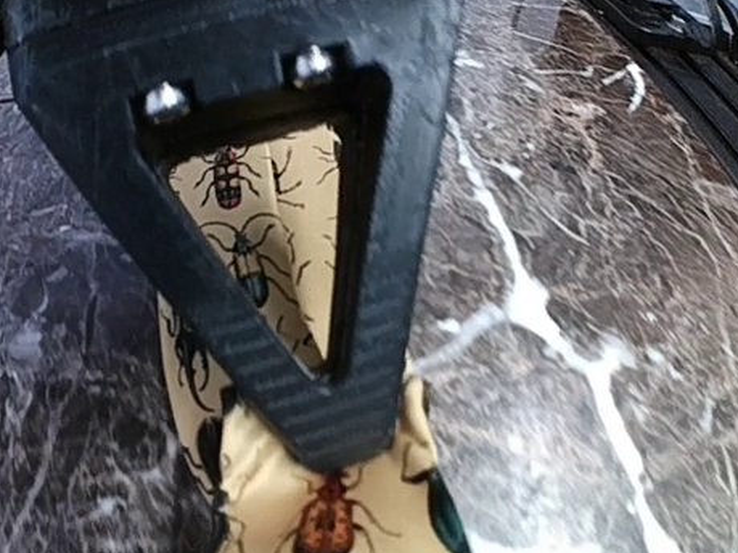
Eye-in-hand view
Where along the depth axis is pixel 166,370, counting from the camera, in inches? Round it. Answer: 5
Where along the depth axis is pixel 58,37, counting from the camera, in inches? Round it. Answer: 2
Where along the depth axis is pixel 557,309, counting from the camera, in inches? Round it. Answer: 6
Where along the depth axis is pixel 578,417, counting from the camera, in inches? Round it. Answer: 5
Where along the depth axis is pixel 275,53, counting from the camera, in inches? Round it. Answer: 3
